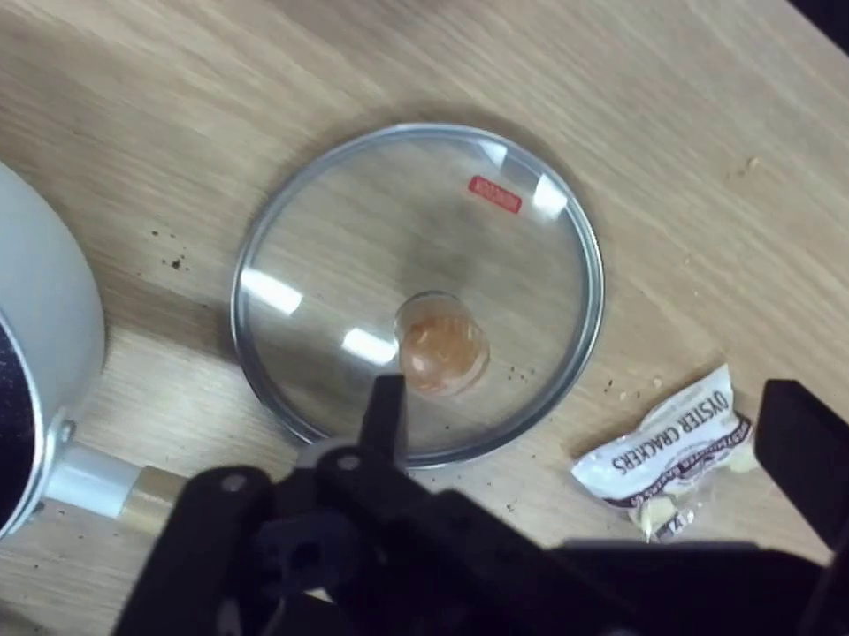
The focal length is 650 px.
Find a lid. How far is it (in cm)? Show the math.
Position in the image: (418, 273)
Opposite edges: (240, 249), (599, 334)
Apparent size = √((599 − 240)² + (334 − 249)²) = 369 px
Physical size ≈ 17.5 cm
Distance from the camera = focal length × physical size ÷ apparent size = 650 × 17.5 ÷ 369 = 30.8 cm
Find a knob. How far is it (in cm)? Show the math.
Position in the image: (443, 351)
Opposite edges: (400, 368), (474, 320)
Apparent size = √((474 − 400)² + (368 − 320)²) = 88 px
Physical size ≈ 3.5 cm
Distance from the camera = focal length × physical size ÷ apparent size = 650 × 3.5 ÷ 88 = 25.9 cm
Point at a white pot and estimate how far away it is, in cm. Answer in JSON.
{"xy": [15, 253], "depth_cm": 20.9}
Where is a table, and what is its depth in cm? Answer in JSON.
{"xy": [812, 299], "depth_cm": 35.3}
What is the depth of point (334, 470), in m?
0.111
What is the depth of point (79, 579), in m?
0.323
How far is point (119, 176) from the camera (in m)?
0.257
